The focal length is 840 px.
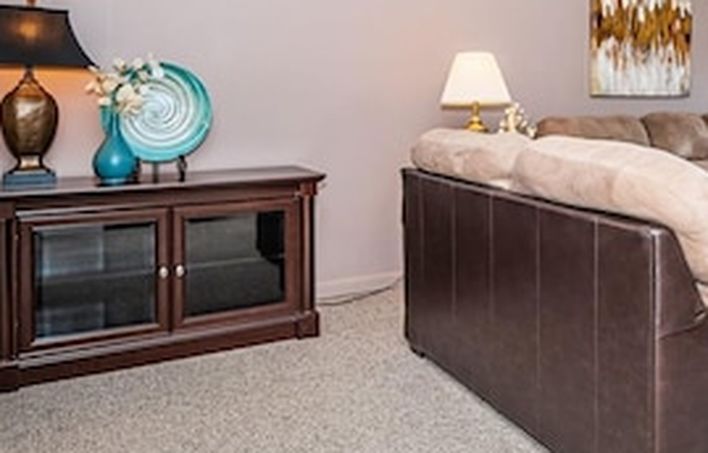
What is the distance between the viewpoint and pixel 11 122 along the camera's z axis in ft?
12.2

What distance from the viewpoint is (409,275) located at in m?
3.48

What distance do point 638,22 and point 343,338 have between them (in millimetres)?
3145

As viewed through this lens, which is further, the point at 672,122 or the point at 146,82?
the point at 672,122

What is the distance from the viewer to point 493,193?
2696 millimetres

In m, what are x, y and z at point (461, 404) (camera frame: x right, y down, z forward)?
(0.39, 0.64, 2.97)

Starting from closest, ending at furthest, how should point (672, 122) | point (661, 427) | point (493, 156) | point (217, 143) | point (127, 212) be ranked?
1. point (661, 427)
2. point (493, 156)
3. point (127, 212)
4. point (217, 143)
5. point (672, 122)

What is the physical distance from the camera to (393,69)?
472cm

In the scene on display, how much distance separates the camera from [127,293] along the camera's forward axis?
3.67m

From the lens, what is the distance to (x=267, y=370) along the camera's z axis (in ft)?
11.6

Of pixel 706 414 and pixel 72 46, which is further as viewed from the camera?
pixel 72 46

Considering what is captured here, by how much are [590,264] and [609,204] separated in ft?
0.55

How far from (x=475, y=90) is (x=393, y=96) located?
478mm

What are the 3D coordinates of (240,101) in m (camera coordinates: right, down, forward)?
(-0.53, -0.62, 4.36)

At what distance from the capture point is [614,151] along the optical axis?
2106 millimetres

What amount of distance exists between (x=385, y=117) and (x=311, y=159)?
0.50 meters

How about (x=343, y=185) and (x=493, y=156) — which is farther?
(x=343, y=185)

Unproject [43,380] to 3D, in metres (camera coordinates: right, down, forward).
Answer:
(-1.17, 0.60, 3.49)

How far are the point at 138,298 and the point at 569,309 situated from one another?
2060 millimetres

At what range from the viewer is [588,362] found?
7.06ft

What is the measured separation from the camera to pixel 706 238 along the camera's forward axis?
181 cm

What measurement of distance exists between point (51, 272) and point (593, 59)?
138 inches

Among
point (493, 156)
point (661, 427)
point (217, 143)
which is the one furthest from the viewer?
point (217, 143)
